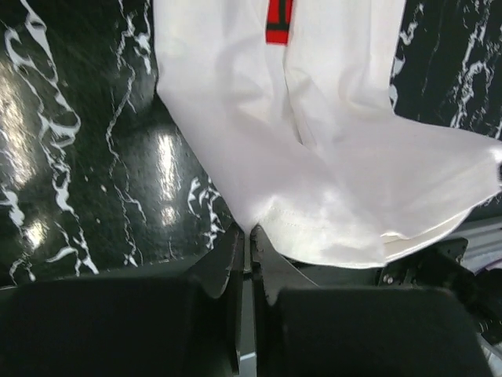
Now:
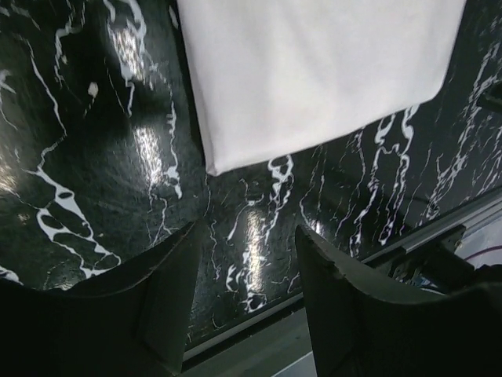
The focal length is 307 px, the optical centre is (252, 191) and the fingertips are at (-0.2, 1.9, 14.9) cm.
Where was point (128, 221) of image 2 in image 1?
[93, 78]
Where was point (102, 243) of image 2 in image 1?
[64, 95]
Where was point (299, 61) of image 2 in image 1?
out of view
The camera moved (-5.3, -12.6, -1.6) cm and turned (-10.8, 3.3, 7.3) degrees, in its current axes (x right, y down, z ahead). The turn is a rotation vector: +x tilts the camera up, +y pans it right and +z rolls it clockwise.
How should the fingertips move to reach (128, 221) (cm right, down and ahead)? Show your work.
Match in image 1: (93, 78)
Lens distortion: small
Corrected for the turn = (93, 78) rotated by (10.8, -3.3, -7.3) degrees = (35, 27)
Disparity in y = 27 - 221 = -194 px
Pixels from centre = 27 - 191 = -164 px
Depth = (focal length * move down - pixels from centre * move ahead) / disparity = (307 * (-12.6) - (-164) * (-1.6)) / (-194) = (-3868.2 - 262.4) / (-194) = -4130.6 / (-194) = 21.3 cm
Right of the camera = (x - centre x) * depth / focal length = (128 - 252) * 21.3 / 307 = -8.6 cm
Down from the camera = (y - centre y) * depth / focal length = (221 - 191) * 21.3 / 307 = 2.1 cm
From the fingertips = (right, down, depth) - fingertips = (-8.6, 2.1, 21.3) - (-0.2, 1.9, 14.9) = (-8.4, 0.2, 6.4) cm
If I closed now, would that point be between the fingertips? no
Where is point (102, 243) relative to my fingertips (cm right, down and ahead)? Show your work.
Match in image 1: (64, 95)
Lens distortion: small
Corrected for the turn = (64, 95) rotated by (10.8, -3.3, -7.3) degrees = (7, 51)
Disparity in y = 51 - 243 = -192 px
Pixels from centre = 51 - 191 = -140 px
Depth = (focal length * move down - pixels from centre * move ahead) / disparity = (307 * (-12.6) - (-140) * (-1.6)) / (-192) = (-3868.2 - 224) / (-192) = -4092.2 / (-192) = 21.3 cm
Right of the camera = (x - centre x) * depth / focal length = (102 - 252) * 21.3 / 307 = -10.4 cm
Down from the camera = (y - centre y) * depth / focal length = (243 - 191) * 21.3 / 307 = 3.6 cm
From the fingertips = (right, down, depth) - fingertips = (-10.4, 3.6, 21.3) - (-0.2, 1.9, 14.9) = (-10.2, 1.7, 6.4) cm
If I closed now, would that point be between the fingertips? no
